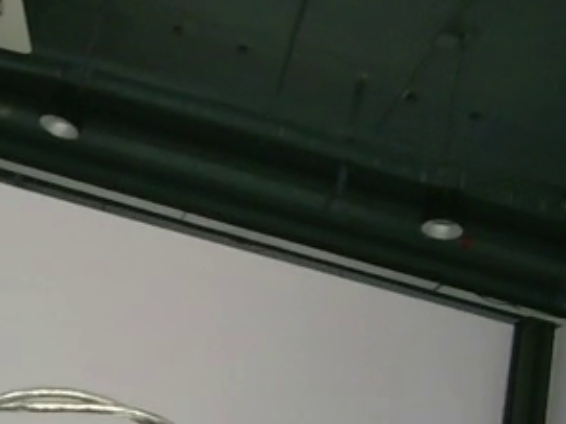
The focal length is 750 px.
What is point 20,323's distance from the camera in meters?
0.659

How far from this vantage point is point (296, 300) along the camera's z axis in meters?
0.730

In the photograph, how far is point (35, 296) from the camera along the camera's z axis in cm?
67.2

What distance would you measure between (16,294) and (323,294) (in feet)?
0.964

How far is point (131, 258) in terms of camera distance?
0.709 meters

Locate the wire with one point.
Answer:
(33, 403)

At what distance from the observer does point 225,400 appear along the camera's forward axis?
0.675 metres

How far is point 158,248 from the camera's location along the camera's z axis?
718 millimetres

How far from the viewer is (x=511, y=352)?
0.762 metres

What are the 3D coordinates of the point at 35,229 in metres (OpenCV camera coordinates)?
(-0.237, 0.016, 0.698)

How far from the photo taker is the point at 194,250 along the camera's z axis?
0.726m

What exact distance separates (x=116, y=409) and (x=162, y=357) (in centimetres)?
6.4

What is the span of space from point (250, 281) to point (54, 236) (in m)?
0.193

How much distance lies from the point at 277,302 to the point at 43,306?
0.222 metres

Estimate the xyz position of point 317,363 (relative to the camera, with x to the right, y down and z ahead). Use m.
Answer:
(0.032, 0.144, 0.709)
